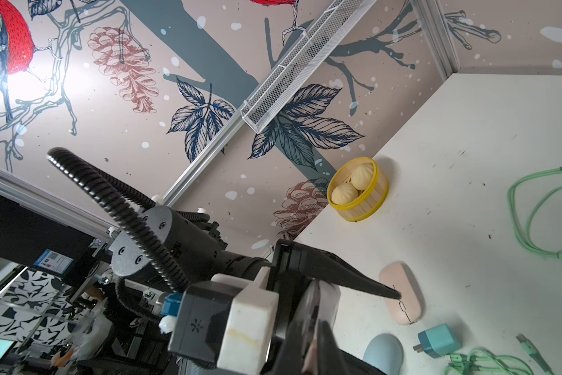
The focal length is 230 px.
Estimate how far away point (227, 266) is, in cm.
21.9
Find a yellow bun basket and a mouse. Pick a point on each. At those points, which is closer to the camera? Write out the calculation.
Yellow bun basket: at (357, 210), depth ≈ 59.3 cm
Mouse: at (405, 310), depth ≈ 40.2 cm
Depths: 40.2 < 59.3
Closer: mouse
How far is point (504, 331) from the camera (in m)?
0.319
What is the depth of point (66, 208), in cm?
59.8
